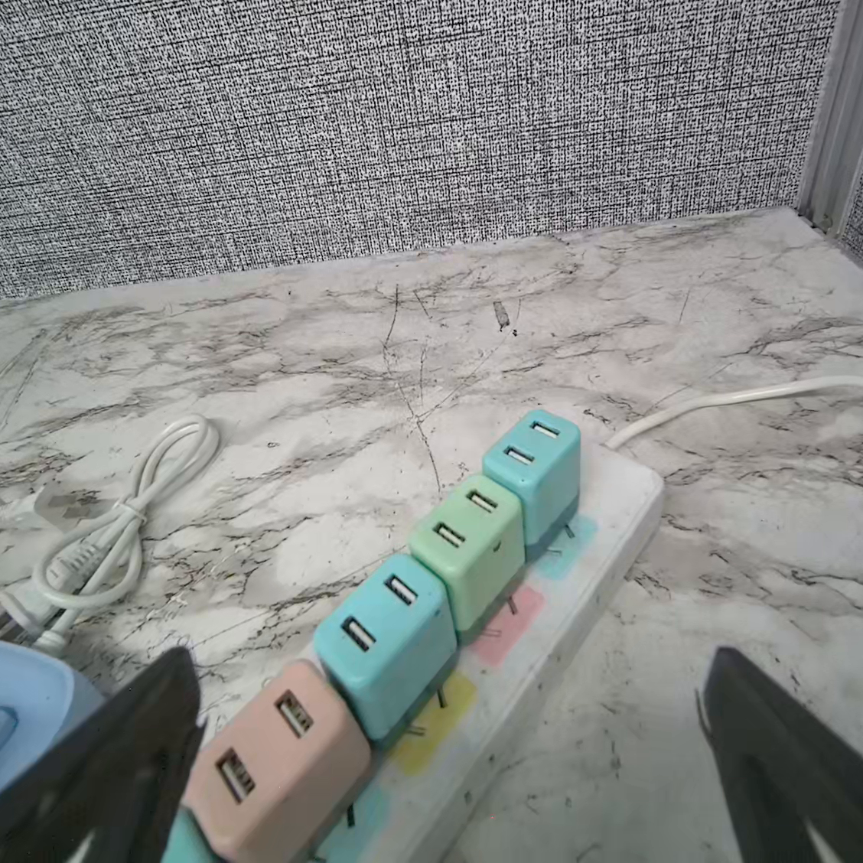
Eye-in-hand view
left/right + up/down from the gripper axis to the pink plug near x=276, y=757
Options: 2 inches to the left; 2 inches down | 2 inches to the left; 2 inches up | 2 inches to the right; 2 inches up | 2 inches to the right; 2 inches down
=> 2 inches to the left; 2 inches down
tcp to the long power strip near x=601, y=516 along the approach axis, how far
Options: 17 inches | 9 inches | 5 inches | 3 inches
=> 5 inches
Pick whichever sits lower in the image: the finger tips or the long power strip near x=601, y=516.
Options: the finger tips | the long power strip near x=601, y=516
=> the finger tips
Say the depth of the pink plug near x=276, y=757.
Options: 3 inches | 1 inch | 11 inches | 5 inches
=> 5 inches
